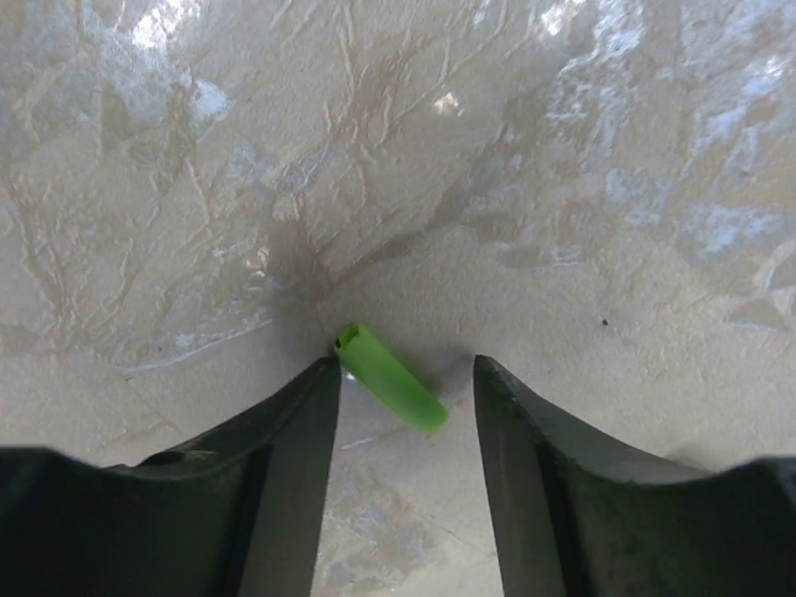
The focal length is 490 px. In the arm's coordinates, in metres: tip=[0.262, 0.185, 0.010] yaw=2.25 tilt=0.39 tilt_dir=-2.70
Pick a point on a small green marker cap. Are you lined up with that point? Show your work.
Small green marker cap: pixel (366, 357)
Spot straight below the gripper: (403, 364)
Error right in the image ~ -0.011 m
Error up in the image ~ 0.006 m
Image right, in the arm's axes = (cos(yaw), sin(yaw)) = (cos(2.25), sin(2.25)) = (-0.628, 0.778)
Image up, in the arm's axes = (-sin(yaw), cos(yaw)) = (-0.778, -0.628)
Move = error right * image right + error up * image up = -0.011 * (-0.628, 0.778) + 0.006 * (-0.778, -0.628) = (0.002, -0.012) m
Target = tip + move = (0.262, 0.185) + (0.002, -0.012) = (0.264, 0.173) m
Distance to move = sqrt(0.002**2 + (-0.012)**2) = 0.012 m
Lined up (within 0.02 m)? 0.012 < 0.02, so yes
